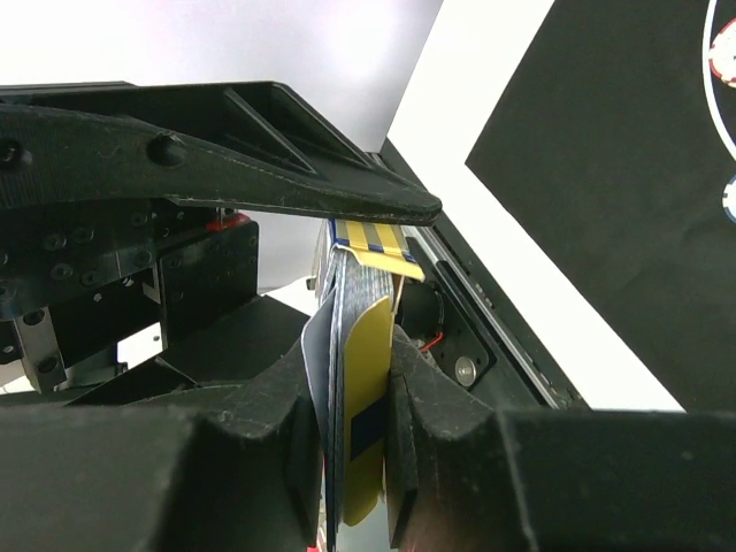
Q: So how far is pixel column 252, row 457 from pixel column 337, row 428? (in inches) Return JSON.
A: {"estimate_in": 2.2}
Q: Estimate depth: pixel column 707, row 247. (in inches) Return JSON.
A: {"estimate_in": 11.3}
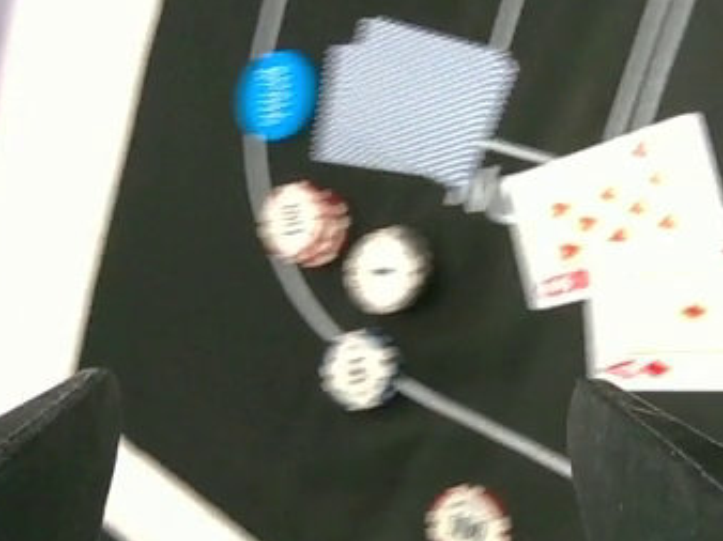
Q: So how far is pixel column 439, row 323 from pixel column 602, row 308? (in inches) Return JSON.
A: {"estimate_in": 3.3}
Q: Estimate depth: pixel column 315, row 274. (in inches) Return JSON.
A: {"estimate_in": 18.2}
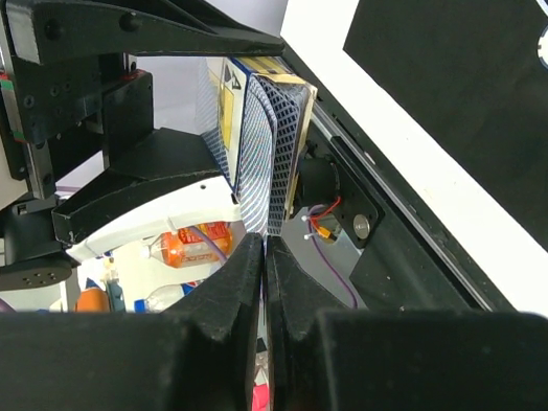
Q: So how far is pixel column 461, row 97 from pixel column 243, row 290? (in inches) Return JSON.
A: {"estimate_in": 13.5}
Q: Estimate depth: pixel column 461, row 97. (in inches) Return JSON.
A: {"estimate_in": 14.3}
